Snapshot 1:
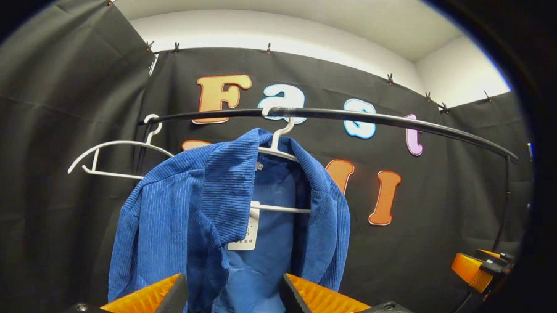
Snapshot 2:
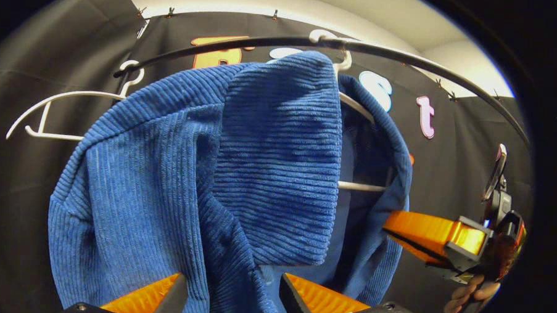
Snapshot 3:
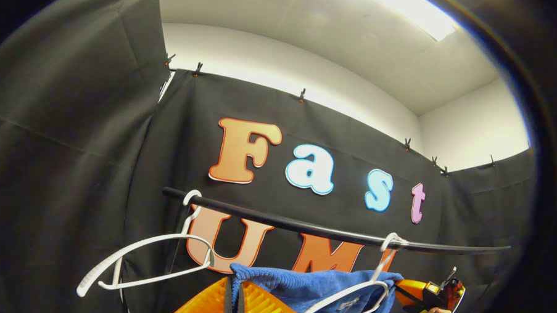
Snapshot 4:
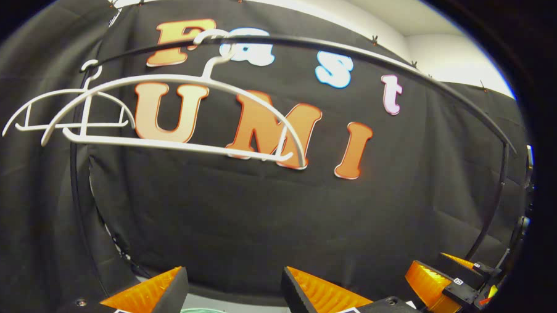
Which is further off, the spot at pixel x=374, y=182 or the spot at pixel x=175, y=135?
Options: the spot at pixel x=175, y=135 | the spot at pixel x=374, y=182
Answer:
the spot at pixel x=374, y=182
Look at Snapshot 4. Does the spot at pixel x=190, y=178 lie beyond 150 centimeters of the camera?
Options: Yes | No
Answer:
No
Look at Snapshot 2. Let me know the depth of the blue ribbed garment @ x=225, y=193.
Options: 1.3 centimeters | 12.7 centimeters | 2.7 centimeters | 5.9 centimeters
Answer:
12.7 centimeters
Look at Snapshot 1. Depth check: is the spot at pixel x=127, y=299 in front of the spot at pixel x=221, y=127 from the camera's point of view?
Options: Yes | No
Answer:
Yes
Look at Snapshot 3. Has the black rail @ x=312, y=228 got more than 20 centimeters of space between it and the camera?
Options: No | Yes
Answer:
Yes
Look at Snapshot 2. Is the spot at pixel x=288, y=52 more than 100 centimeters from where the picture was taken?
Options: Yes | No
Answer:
No
